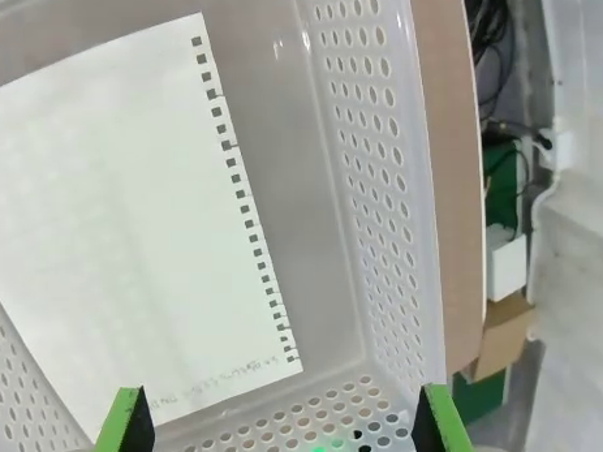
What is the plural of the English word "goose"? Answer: Geese
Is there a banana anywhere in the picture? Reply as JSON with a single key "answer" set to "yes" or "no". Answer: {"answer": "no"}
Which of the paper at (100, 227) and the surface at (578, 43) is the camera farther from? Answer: The surface at (578, 43)
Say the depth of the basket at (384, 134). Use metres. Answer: Approx. 0.191 m
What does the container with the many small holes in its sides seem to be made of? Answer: Translucent white plastic
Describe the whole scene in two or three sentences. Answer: A sheet torn from a notebook lies in a pale plastic basket with rows of holes in its sides. The green-tipped fingers of a gripper reach in from the bottom edge. To the right of the basket are a brown panel, dark cables and some green, white and brown items.
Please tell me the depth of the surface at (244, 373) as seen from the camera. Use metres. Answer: Approx. 0.271 m
